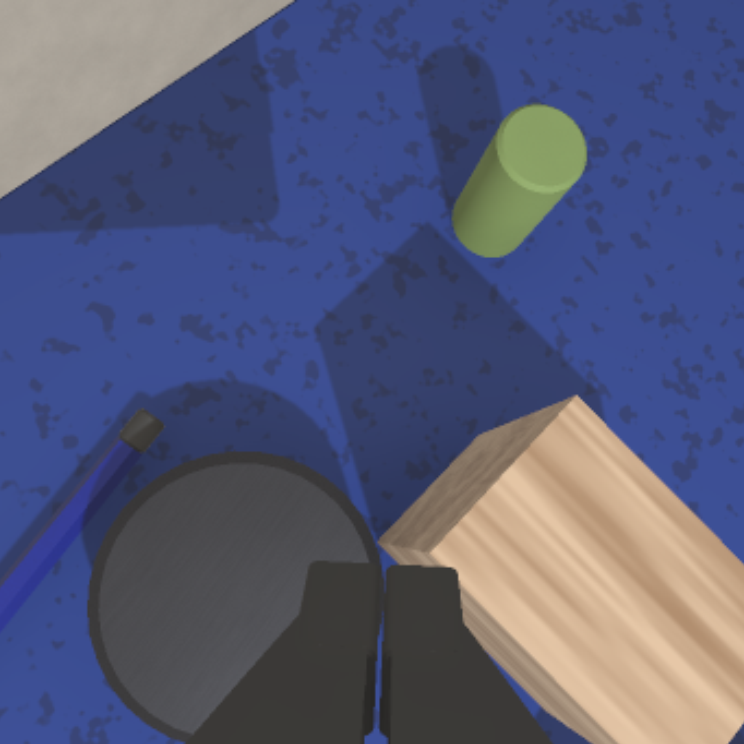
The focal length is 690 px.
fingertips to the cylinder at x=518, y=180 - Right 1.4 inches; up 1.7 inches; forward 5.6 inches
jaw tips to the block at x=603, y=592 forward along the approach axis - 2.2 inches
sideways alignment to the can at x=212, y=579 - Left 2.0 inches
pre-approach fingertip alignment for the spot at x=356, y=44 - Left 0.6 inches; up 3.2 inches
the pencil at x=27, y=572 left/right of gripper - Left
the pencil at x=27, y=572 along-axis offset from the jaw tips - 3.6 inches
